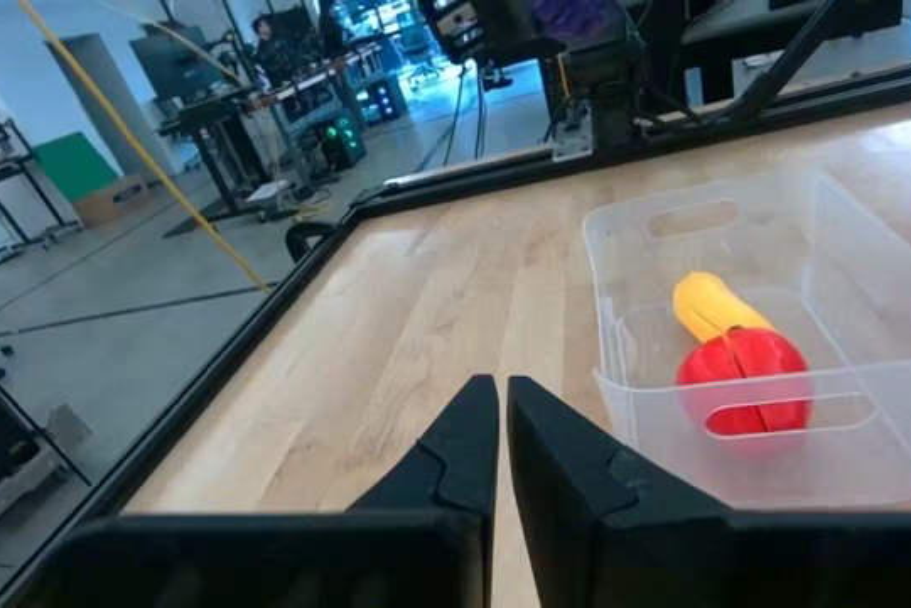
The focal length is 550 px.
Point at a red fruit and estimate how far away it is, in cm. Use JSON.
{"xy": [748, 353], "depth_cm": 24.5}
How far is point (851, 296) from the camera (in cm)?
33.1
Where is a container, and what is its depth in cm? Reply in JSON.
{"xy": [883, 326], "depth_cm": 30.3}
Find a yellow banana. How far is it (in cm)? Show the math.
Position in the image: (711, 309)
Edge pixels: (697, 339), (734, 295)
Size in the image = sqrt((734 - 697)^2 + (339 - 295)^2) = 57 px
Physical size ≈ 3.4 cm
Depth = focal length * physical size / size in the image = 550 * 3.4 / 57 = 32.8 cm
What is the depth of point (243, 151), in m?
3.78
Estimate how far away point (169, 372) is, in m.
2.35
